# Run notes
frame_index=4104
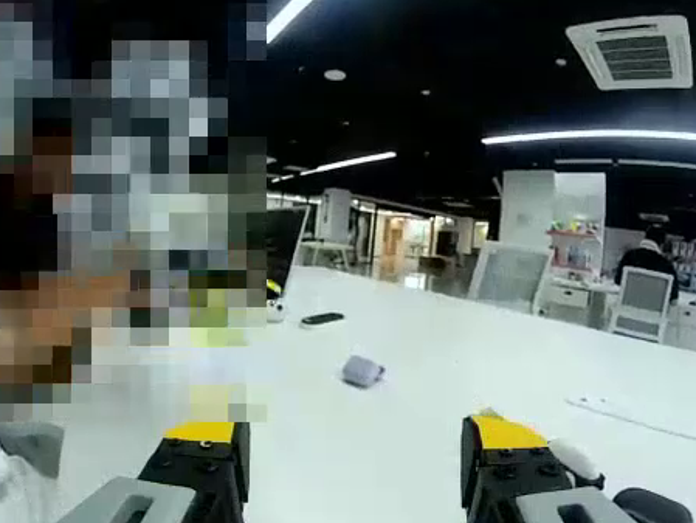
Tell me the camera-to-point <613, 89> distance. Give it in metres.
Around 1.77 m.
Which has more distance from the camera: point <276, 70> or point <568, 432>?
Point <276, 70>.
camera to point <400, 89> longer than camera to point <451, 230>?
No.
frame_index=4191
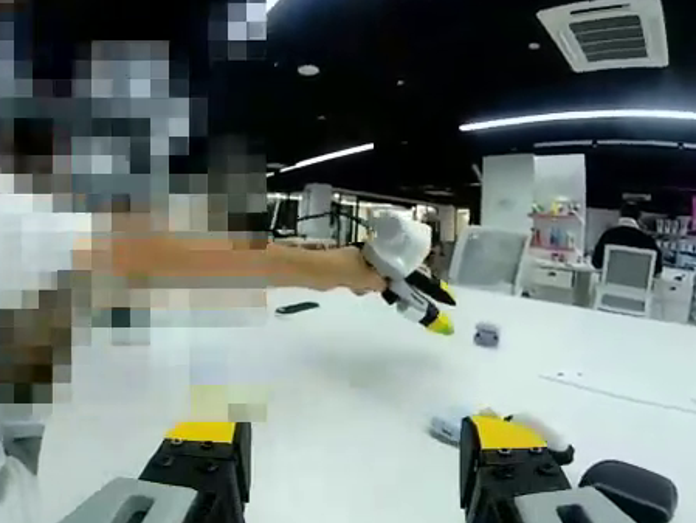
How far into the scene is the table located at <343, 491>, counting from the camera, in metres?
Around 0.20 m.
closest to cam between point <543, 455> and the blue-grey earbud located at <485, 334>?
Point <543, 455>.
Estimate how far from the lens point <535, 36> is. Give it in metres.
Around 1.84 m.
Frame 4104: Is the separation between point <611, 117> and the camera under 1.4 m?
No.
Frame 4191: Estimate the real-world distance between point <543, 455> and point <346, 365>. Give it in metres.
Around 0.40 m.
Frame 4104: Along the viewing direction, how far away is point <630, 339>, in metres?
Around 0.68 m.
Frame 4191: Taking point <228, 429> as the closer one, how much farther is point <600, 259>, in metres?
Around 1.95 m.
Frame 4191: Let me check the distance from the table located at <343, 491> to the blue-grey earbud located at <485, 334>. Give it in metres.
Around 0.43 m.
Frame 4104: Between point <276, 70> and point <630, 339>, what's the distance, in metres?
Around 3.66 m.
